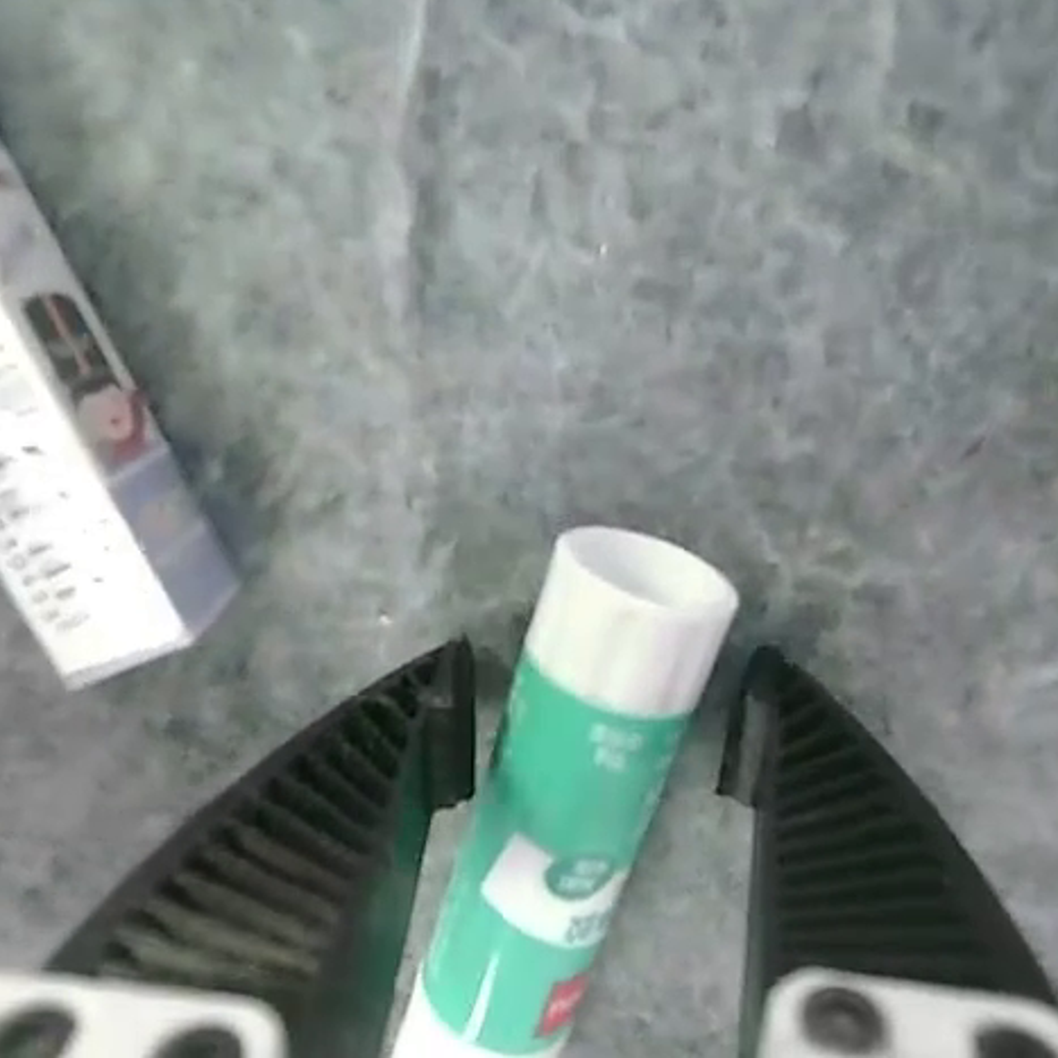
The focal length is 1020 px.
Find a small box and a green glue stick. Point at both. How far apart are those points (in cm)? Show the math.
Small box: at (7, 368), depth ≈ 10.2 cm
Green glue stick: at (583, 841), depth ≈ 11.6 cm
Gap in the image plane ≈ 7.7 cm
Depth gap = 11.6 − 10.2 = 1.4 cm
Total distance = √(gap in the image plane² + depth gap²) = √(7.7² + 1.4²) = 7.8 cm
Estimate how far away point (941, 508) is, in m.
0.12
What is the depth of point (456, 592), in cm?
12.2
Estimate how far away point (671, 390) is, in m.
0.12
